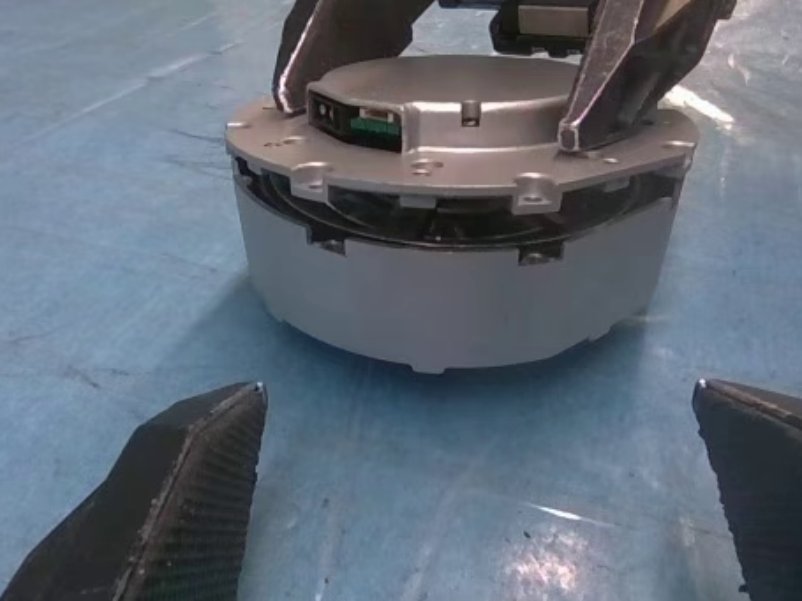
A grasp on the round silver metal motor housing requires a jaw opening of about 3.2 inches.
